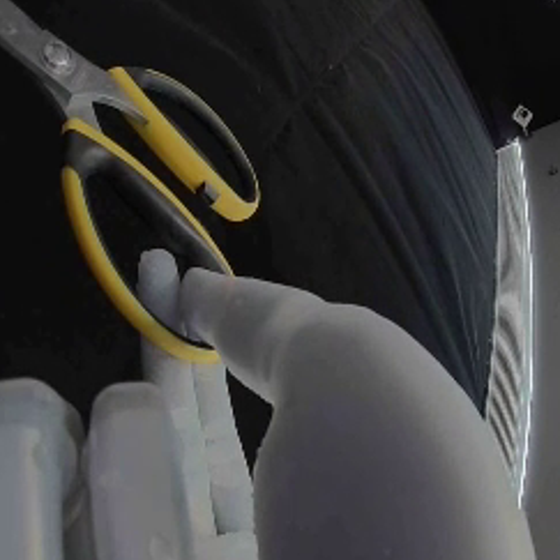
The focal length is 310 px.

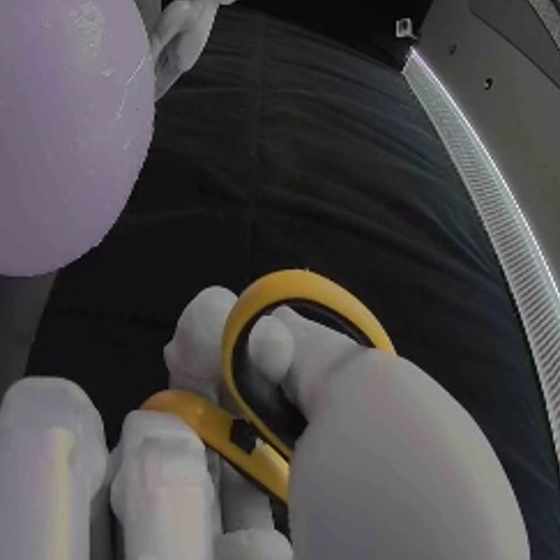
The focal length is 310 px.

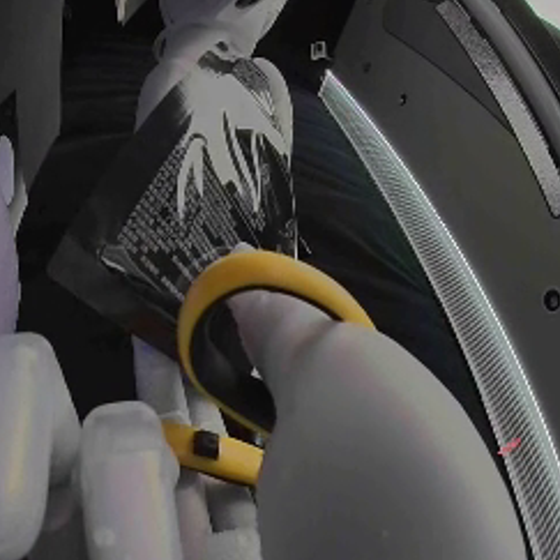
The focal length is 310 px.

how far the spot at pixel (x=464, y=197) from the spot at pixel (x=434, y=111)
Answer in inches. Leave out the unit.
19.4
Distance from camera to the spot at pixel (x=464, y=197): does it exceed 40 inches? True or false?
True
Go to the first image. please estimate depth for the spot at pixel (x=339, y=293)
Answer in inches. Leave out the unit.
29.6
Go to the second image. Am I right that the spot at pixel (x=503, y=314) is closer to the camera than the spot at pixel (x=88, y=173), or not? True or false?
False
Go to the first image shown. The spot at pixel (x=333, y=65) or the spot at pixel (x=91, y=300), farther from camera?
spot at pixel (x=333, y=65)
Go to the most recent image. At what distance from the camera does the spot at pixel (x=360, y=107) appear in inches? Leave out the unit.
89.6
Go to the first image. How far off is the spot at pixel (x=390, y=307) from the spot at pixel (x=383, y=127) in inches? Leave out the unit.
20.6
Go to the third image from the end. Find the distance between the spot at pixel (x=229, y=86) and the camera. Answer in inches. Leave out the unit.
25.9
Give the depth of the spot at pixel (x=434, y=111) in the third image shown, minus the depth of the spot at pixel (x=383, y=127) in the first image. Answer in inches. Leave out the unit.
24.7
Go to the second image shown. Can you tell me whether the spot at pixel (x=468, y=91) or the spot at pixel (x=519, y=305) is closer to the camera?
spot at pixel (x=519, y=305)
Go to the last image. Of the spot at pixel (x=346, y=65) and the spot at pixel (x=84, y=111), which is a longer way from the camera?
spot at pixel (x=346, y=65)
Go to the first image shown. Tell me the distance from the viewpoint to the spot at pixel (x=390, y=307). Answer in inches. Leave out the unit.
34.7
